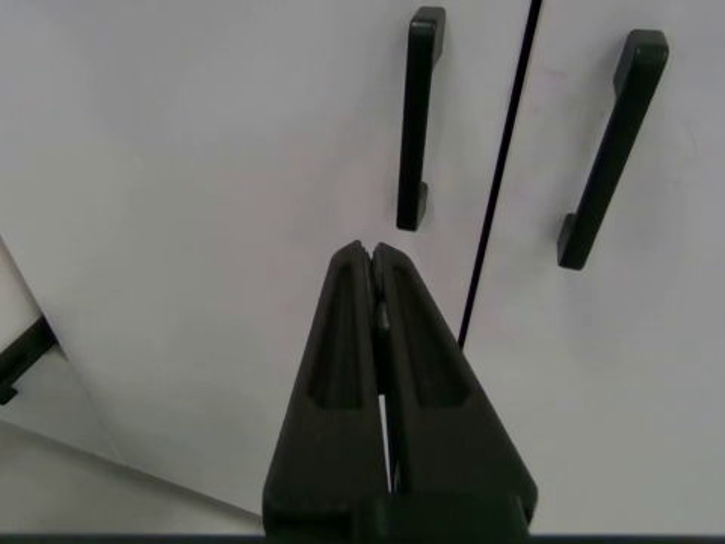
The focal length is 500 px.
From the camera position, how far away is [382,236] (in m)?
0.289

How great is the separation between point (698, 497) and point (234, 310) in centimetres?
36.2

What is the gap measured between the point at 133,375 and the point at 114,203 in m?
0.216

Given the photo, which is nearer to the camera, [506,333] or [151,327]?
[506,333]

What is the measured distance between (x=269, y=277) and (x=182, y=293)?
0.085 m

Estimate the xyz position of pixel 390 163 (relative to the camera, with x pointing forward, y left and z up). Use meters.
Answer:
(0.259, -0.014, 0.056)

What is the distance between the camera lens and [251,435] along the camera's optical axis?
482 millimetres

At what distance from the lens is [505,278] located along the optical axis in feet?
0.957

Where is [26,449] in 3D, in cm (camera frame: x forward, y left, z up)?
(69.8, 49.9, -26.4)

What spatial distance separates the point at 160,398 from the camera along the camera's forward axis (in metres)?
0.488

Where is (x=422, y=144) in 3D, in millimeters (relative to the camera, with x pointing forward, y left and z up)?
(224, -26, 57)

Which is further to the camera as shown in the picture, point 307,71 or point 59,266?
point 59,266

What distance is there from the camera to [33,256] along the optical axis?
397 millimetres

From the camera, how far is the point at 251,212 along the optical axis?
304 millimetres

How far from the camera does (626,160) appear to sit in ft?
0.681

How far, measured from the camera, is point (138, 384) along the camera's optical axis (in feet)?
1.586

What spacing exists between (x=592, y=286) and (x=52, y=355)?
516 millimetres

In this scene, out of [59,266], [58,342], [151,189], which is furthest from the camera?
[58,342]

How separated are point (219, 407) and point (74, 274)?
177 mm

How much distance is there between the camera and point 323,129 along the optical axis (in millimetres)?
255

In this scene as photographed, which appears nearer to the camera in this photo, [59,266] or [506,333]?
[506,333]

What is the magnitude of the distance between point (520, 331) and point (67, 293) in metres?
0.374

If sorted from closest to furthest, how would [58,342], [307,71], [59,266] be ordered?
1. [307,71]
2. [59,266]
3. [58,342]
